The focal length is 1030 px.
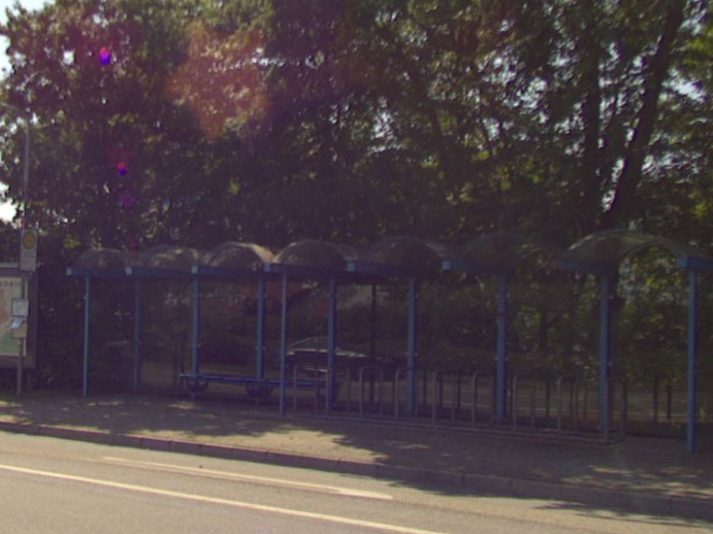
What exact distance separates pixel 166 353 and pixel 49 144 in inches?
187

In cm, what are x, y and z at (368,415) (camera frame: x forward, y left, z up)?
(1702, -15, -234)

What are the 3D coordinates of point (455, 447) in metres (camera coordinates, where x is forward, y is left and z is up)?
(13.65, -1.20, -2.24)

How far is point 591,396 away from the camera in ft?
54.4

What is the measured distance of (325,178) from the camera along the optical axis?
1934 centimetres

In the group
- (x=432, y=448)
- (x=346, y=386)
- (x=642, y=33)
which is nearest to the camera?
(x=432, y=448)

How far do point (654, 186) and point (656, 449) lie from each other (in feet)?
11.1

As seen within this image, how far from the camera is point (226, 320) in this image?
20.8 m

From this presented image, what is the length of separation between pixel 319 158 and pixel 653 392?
7603 millimetres

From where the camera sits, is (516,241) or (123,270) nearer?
(516,241)

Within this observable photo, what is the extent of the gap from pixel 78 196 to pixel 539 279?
880 centimetres

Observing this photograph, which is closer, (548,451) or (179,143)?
(548,451)

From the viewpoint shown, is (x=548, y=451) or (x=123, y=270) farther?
(x=123, y=270)

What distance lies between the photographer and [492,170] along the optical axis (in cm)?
1677

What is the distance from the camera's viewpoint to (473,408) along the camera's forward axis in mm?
17570

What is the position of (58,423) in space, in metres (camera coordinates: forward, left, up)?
(15.25, 4.54, -2.34)

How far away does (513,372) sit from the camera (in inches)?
681

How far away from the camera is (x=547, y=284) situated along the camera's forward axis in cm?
1948

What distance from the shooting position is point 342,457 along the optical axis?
40.5 ft

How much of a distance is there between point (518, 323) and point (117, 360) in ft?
25.8

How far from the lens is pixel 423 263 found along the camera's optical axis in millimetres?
18788

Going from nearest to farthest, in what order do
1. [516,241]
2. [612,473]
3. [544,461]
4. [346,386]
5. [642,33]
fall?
[612,473], [544,461], [642,33], [516,241], [346,386]

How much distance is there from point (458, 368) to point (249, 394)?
4.62m
